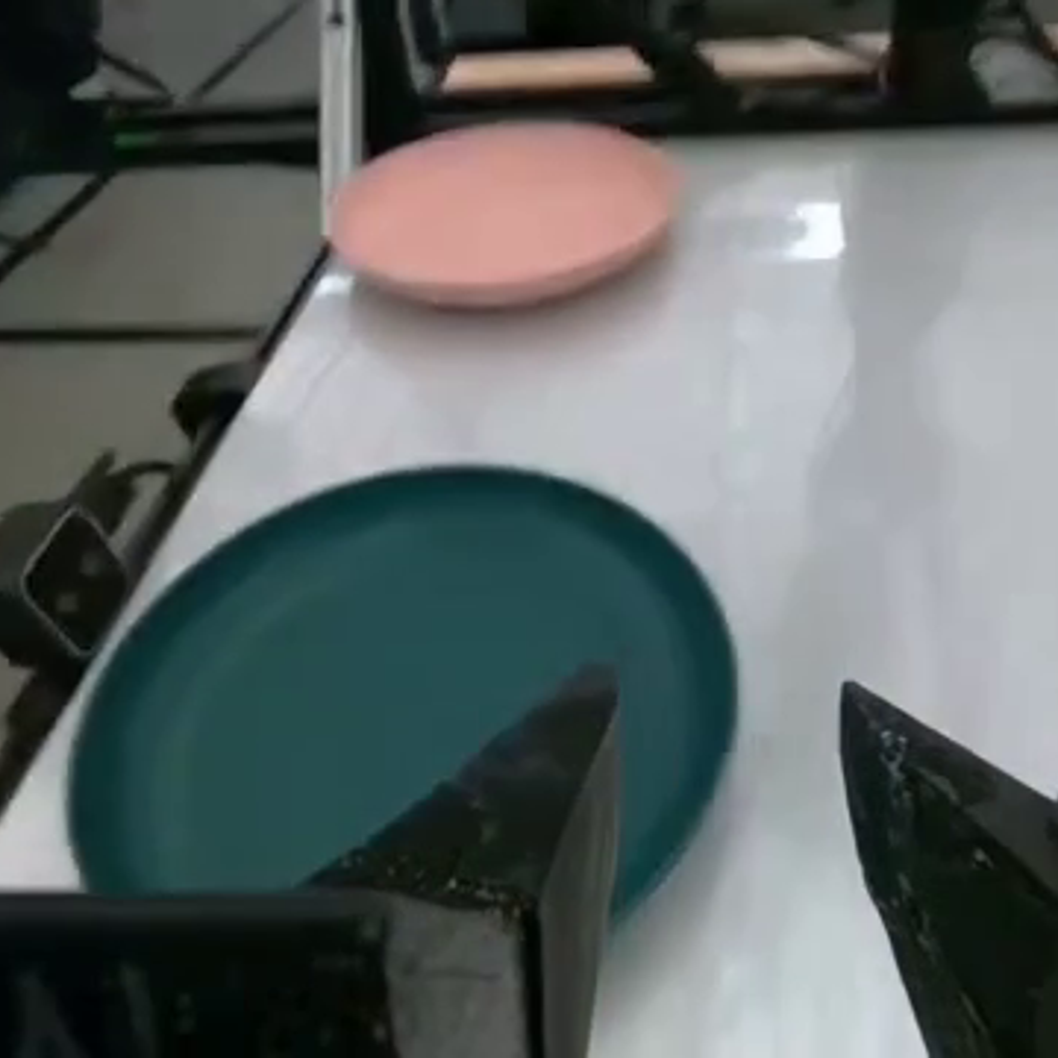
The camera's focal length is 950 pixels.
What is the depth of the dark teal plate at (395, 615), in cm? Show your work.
Actual span ≈ 20.0 cm
Opposite edges: (103, 671), (734, 700)
Span in pixels = sqrt((734 - 103)^2 + (700 - 671)^2) = 632 px
Depth = focal length * actual span / span in pixels = 950 * 20.0 / 632 = 30.1 cm
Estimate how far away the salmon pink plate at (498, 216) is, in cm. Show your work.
Actual span ≈ 18.1 cm
Opposite edges: (333, 216), (671, 216)
Span in pixels = 671 - 333 = 338 px
Depth = focal length * actual span / span in pixels = 950 * 18.1 / 338 = 50.9 cm
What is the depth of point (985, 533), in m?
0.348
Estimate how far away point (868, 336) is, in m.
0.435
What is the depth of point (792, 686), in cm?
31.0
